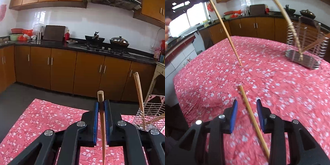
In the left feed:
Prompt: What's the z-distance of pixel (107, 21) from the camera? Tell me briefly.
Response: Close to 1.6 m.

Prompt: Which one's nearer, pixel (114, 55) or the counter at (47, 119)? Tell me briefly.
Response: The counter at (47, 119) is closer.

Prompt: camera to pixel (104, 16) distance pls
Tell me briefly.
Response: About 1.6 m from the camera.

